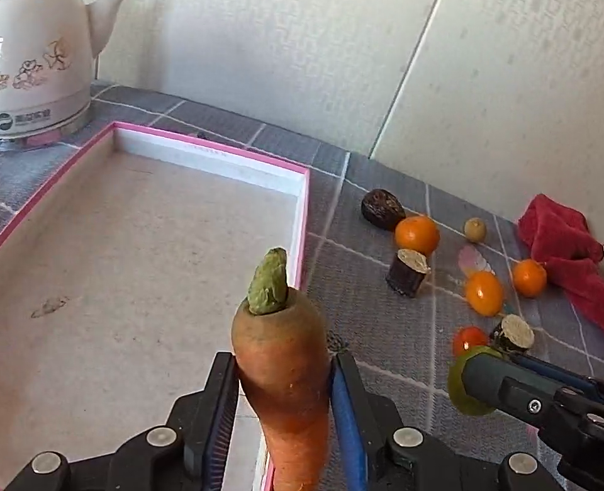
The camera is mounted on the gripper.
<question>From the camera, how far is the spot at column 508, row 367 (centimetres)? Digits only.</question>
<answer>14.2</answer>
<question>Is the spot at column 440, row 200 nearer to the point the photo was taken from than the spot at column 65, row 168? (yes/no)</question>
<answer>No</answer>
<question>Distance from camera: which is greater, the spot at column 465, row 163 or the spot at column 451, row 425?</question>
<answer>spot at column 465, row 163</answer>
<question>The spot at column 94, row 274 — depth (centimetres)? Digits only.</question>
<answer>22.2</answer>
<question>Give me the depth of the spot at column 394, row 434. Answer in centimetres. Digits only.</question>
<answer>7.4</answer>
